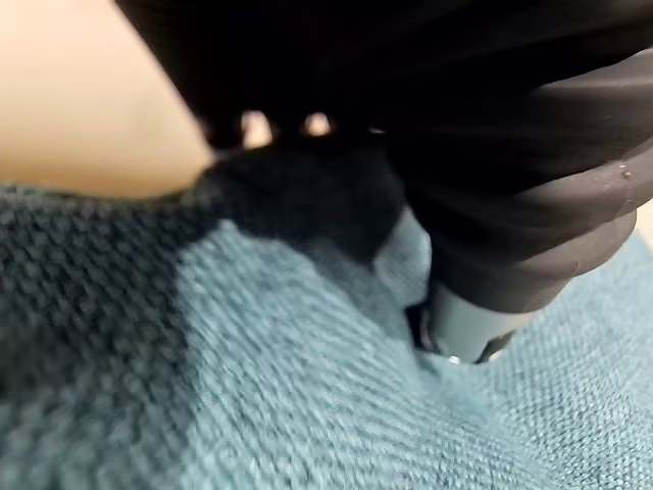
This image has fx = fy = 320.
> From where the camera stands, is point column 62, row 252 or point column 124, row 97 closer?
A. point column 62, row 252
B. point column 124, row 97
A. point column 62, row 252
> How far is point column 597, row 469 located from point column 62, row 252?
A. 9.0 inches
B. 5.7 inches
B. 5.7 inches
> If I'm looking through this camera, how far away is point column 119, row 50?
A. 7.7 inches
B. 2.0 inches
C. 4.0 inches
C. 4.0 inches
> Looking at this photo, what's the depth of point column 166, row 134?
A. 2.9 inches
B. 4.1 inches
B. 4.1 inches
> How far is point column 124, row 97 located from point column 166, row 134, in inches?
0.6 inches.
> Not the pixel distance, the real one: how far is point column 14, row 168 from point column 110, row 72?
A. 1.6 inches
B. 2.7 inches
A. 1.6 inches
